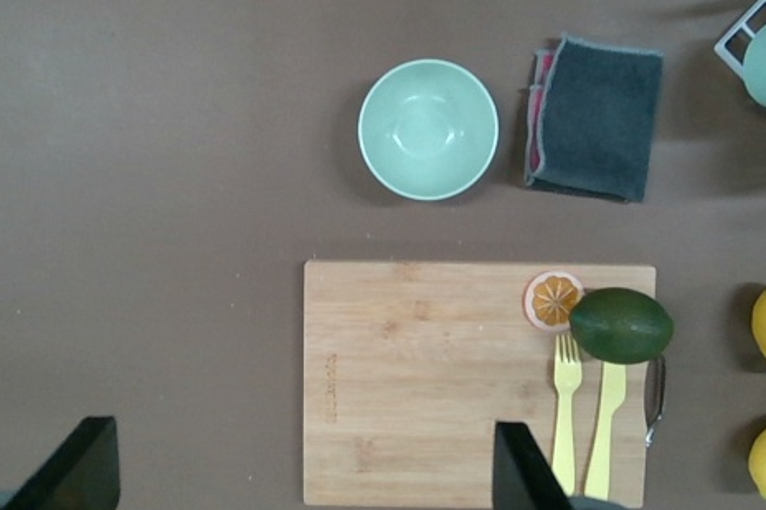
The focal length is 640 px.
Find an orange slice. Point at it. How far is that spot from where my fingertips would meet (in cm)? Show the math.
Where the fingertips would meet: pixel (312, 436), depth ≈ 16.4 cm
Orange slice: pixel (553, 292), depth ≈ 58.9 cm
Forward = object depth - fingertip depth = 58.9 - 16.4 = 42.5 cm
Right of the fingertips ≈ 19.5 cm
Down from the fingertips ≈ 2.2 cm
Distance = sqrt(forward^2 + right^2 + down^2) = sqrt(42.5^2 + 19.5^2 + 2.2^2) = 46.8 cm
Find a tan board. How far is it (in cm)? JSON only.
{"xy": [425, 350], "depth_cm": 59.8}
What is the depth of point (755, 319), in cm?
58.6
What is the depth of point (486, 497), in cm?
60.9
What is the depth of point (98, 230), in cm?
60.8
